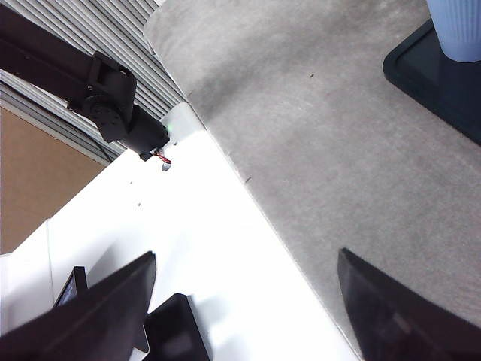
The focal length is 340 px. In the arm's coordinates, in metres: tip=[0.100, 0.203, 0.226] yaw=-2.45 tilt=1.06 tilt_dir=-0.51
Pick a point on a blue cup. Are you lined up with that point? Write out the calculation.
Blue cup: pixel (456, 18)
Going straight down, the gripper lands at: (383, 338)
Gap right in the image ≈ 0.124 m
Gap up in the image ≈ 0.226 m
Image right, in the arm's axes = (cos(yaw), sin(yaw)) = (cos(-2.45), sin(-2.45)) = (-0.770, -0.638)
Image up, in the arm's axes = (-sin(yaw), cos(yaw)) = (0.638, -0.770)
Move = gap right × image right + gap up × image up = 0.124 × (-0.770, -0.638) + 0.226 × (0.638, -0.770) = (0.049, -0.253) m
New position = tip + move = (0.100, 0.203) + (0.049, -0.253) = (0.149, -0.050) m
Distance to move = √(0.049² + (-0.253)²) = 0.258 m
Lined up (within 0.02 m)? 0.258 ≥ 0.02, so no
